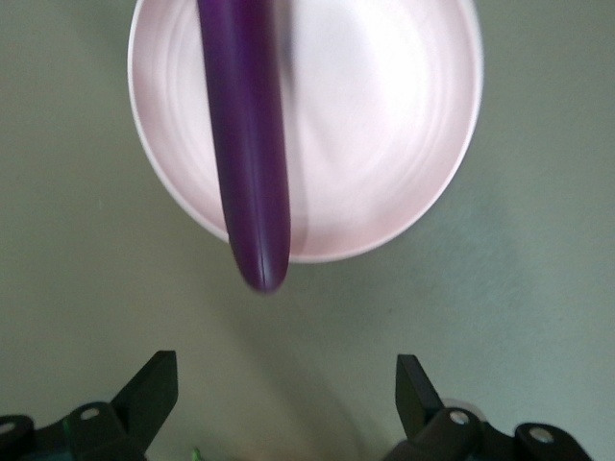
Query: Report the pink plate located at x=382, y=74's offset above or below the gripper's aim line in the gripper frame. (in cm) Use a full sentence.
Result: The up/down move of the end effector in its own frame that lines it up with the pink plate located at x=382, y=74 is 14.9 centimetres up.
Query: The gripper needs to line up with the pink plate located at x=382, y=74; what side-to-side move does that take? (in cm) Use a full sentence.
Result: For the fingers to line up with the pink plate located at x=382, y=74, the hand should shift 5.2 centimetres right.
Query: Moving forward 8 centimetres along where it's aimed, does the hand stay short of the pink plate located at x=382, y=74?
Result: no
